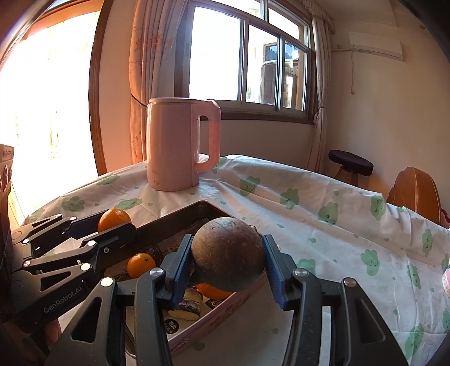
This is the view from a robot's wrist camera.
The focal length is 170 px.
Side to side, the width of the brown fruit is about 1.6 in.
The range from the camera to the brown fruit is 3.4 in.
